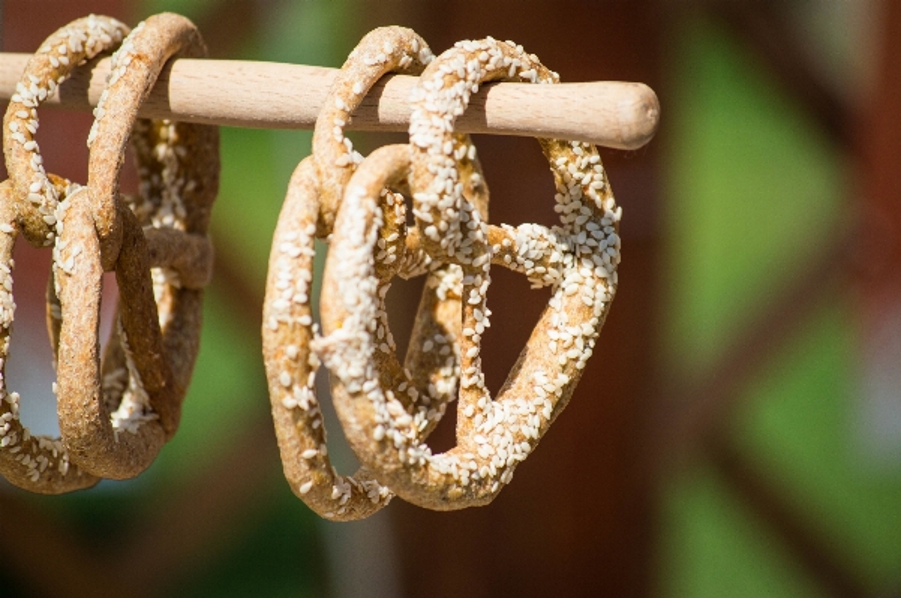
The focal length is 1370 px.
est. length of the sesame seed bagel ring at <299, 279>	100 mm
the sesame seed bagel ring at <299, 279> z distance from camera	271 mm
